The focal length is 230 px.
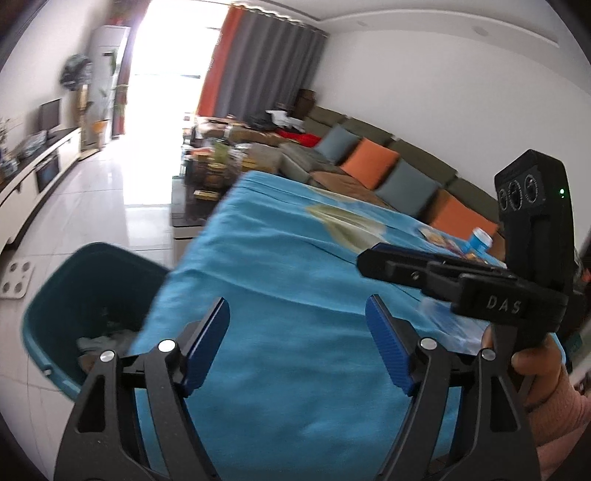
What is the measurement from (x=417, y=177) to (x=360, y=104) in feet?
5.122

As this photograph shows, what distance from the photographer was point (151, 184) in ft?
5.454

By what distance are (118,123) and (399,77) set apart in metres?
3.775

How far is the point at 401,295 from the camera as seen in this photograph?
0.259m

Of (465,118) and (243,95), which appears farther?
(243,95)

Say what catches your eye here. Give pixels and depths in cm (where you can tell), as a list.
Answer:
- teal bin (74,292)
- blue-covered table (296,303): 19.9 cm
- blue can (482,237): 42.3 cm

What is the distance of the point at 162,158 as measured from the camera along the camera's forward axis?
7.028ft

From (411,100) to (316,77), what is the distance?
205.5 cm

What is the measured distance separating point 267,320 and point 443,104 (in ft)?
7.798

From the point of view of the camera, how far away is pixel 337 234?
1.053ft

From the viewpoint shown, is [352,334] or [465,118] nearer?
[352,334]

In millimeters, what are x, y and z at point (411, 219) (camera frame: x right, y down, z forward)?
(267, -46, 485)

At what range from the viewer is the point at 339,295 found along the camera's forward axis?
8.88 inches

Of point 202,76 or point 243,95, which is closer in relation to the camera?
point 202,76

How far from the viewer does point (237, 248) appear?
0.231 metres

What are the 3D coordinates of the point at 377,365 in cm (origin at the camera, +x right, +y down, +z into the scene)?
(7.0, 11.0, 16.8)

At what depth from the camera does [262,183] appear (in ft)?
1.287

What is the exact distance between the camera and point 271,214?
307 millimetres
